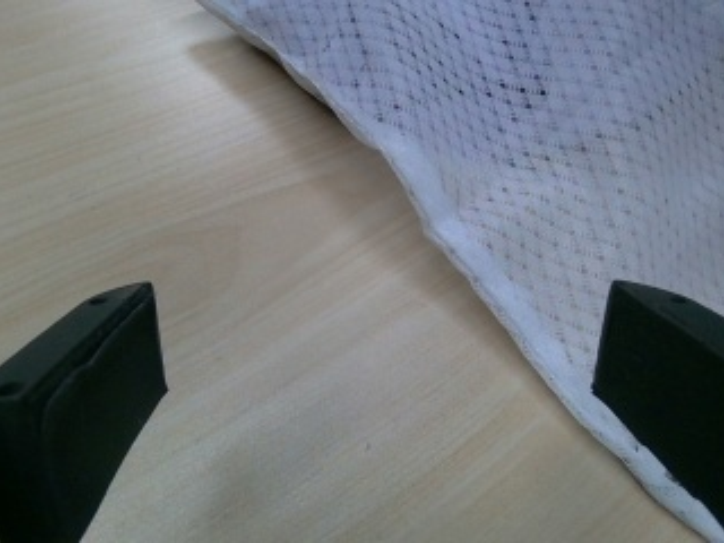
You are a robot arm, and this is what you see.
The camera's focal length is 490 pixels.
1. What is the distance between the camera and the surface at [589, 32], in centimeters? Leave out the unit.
19.8
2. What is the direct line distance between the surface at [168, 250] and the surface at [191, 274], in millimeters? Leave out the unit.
14
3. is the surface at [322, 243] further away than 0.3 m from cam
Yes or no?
no
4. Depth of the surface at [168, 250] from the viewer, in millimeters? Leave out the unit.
173
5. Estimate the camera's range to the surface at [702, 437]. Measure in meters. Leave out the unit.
0.076
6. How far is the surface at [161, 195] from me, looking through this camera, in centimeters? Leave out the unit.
18.6
